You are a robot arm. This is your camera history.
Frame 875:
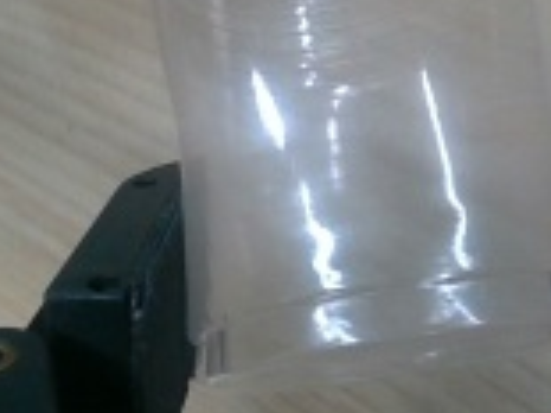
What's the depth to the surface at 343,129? roughly 0.082 metres
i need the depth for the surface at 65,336 roughly 0.074 metres
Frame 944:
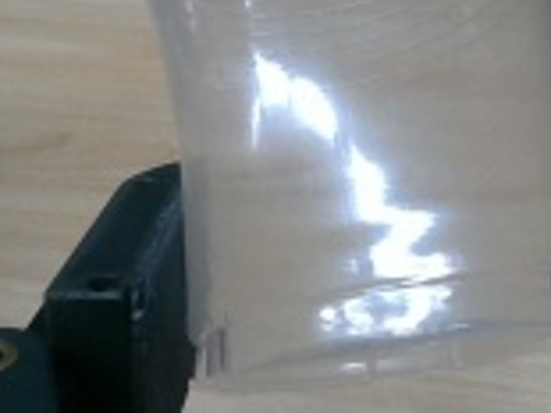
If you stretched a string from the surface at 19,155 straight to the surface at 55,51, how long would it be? roughly 0.069 metres
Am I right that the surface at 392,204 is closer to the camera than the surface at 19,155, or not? yes
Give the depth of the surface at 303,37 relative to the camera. roughly 0.079 metres
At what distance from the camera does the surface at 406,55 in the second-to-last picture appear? roughly 0.082 metres
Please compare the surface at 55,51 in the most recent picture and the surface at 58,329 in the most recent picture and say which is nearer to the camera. the surface at 58,329 in the most recent picture
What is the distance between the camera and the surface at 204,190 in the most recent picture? roughly 0.085 metres
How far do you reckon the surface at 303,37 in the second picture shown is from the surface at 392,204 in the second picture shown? roughly 0.020 metres
